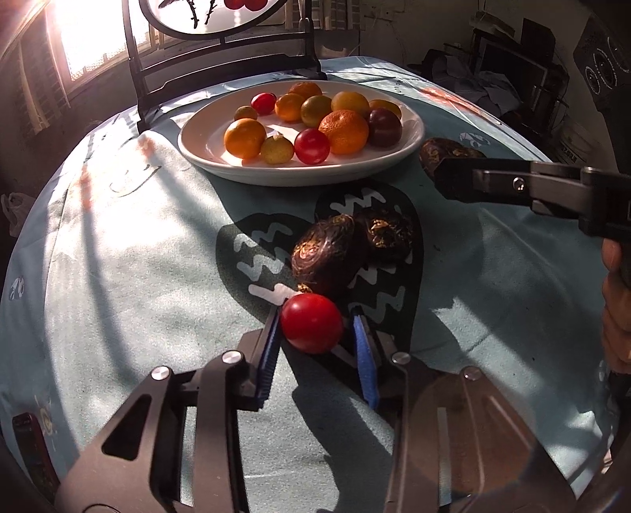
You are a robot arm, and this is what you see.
Q1. Would you say the spot at (396, 57) is behind the spot at (371, 92), depth-wise, from the camera's view? Reply YES or NO.
A1. YES.

Q2. Which object, the spot at (258, 131) or the spot at (321, 172), has more distance to the camera?
A2. The spot at (258, 131).

Q3. What's the depth of the spot at (180, 156) in this frame?
A3. ~224 mm.

Q4. Kindly provide the distance between the spot at (371, 92) and the spot at (334, 264).
A4. ~282 mm.

